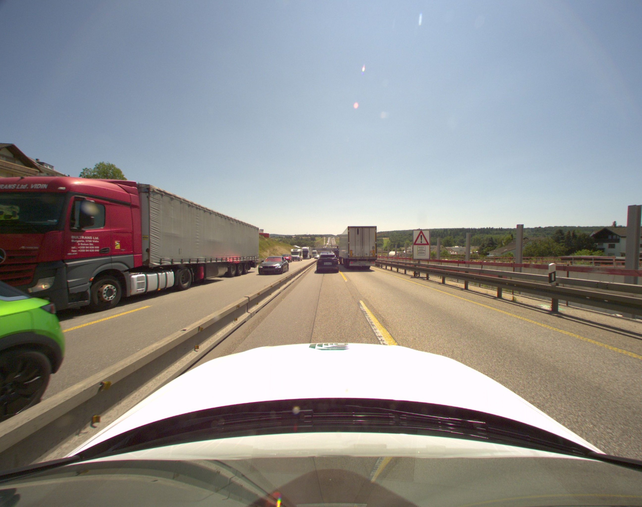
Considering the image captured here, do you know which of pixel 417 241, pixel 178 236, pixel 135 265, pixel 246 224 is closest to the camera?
pixel 135 265

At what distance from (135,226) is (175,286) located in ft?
9.92

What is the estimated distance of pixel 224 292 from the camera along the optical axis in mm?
9748

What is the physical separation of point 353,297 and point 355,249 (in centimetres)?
1338

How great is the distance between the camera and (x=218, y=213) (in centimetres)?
1384

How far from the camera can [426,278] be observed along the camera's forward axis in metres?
14.5

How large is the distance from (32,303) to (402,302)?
23.9 ft

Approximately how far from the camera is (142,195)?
8201 mm

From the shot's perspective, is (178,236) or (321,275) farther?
(321,275)

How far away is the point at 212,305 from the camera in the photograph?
7.20 meters

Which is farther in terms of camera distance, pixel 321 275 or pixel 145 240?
pixel 321 275

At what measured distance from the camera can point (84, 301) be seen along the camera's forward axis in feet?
9.53

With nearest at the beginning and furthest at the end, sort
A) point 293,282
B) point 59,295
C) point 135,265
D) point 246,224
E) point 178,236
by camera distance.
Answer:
point 59,295 → point 135,265 → point 178,236 → point 293,282 → point 246,224

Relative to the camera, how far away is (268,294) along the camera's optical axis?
7.84 metres

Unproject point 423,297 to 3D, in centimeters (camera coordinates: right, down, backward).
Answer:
(332, 152, -816)

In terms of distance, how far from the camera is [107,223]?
7.26 m

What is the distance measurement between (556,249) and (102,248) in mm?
95526

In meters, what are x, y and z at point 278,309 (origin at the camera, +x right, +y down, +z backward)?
(-1.28, 1.54, -6.55)

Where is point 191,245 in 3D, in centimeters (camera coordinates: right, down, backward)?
(-615, -31, -1100)

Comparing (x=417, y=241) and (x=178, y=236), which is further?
(x=417, y=241)

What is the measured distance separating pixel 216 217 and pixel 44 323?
38.9 feet

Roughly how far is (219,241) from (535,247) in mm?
90077

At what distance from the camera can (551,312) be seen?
20.0 feet
